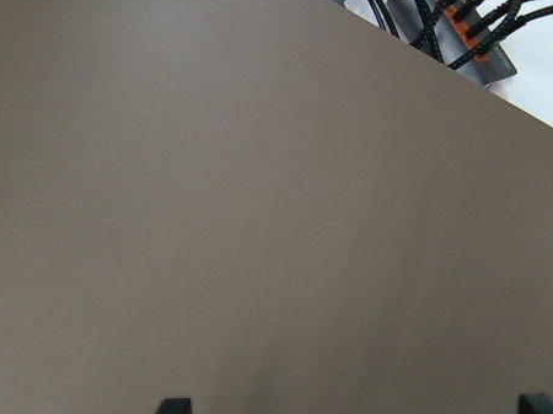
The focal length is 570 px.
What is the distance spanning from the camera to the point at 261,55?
0.957 ft

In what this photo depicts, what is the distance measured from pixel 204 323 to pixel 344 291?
0.066 meters

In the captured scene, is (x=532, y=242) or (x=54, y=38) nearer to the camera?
(x=54, y=38)

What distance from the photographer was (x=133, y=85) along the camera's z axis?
268mm

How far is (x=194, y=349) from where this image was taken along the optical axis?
0.776ft

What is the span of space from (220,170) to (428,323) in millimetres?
122

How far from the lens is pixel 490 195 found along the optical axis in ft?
0.996

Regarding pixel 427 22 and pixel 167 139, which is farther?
pixel 427 22

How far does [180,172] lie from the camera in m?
0.261

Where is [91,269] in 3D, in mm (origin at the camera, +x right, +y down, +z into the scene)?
(-75, 25, 237)

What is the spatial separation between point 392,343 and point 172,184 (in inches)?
4.85

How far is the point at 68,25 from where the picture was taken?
26.9 cm

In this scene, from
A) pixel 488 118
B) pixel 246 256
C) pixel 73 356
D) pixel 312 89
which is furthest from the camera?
pixel 488 118

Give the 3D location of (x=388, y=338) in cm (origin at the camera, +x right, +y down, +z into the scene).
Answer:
(5.2, 6.1, 26.1)

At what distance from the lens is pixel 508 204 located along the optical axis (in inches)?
12.01

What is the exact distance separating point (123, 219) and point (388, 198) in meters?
0.128

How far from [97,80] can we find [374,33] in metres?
0.149

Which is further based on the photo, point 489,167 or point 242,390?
point 489,167

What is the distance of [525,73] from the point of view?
1.448 ft

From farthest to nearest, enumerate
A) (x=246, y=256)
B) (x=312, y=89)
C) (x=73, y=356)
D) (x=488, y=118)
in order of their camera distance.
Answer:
(x=488, y=118), (x=312, y=89), (x=246, y=256), (x=73, y=356)

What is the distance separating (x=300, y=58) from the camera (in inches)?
11.70

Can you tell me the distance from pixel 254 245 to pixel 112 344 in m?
0.073

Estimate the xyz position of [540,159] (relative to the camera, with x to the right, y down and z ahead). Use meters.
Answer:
(0.151, -0.027, 0.320)
